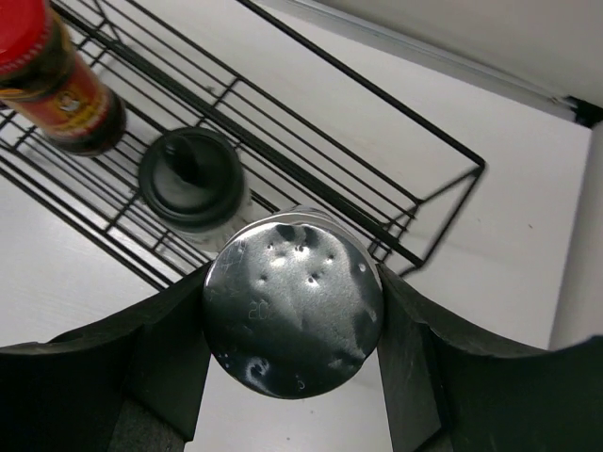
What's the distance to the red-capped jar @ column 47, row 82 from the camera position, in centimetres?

Somewhere near 22 cm.

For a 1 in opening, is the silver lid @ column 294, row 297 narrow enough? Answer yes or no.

No

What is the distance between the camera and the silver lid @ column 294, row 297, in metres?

That's 0.12 m.

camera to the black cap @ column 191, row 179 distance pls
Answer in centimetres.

The camera is 21 cm from the black cap @ column 191, row 179.

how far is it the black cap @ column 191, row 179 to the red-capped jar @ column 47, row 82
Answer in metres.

It's about 0.11 m.

